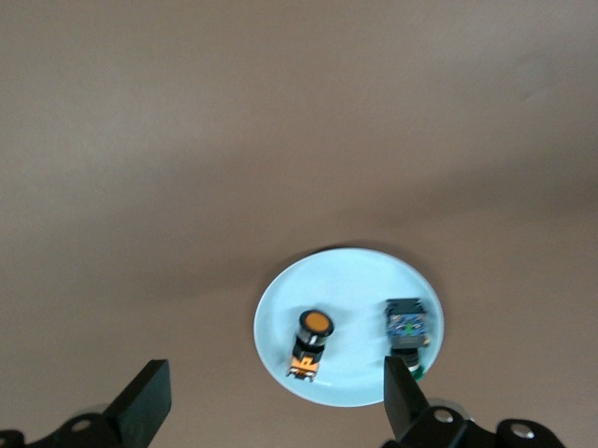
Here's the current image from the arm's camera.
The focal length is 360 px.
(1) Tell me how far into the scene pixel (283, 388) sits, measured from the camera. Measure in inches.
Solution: 15.9in
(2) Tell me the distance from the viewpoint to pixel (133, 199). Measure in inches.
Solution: 13.3in
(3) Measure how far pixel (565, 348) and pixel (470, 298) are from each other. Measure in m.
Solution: 0.118m
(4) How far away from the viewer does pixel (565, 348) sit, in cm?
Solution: 36.6cm
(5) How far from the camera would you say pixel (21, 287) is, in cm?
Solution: 37.6cm
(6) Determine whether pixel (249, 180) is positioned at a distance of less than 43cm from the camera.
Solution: Yes
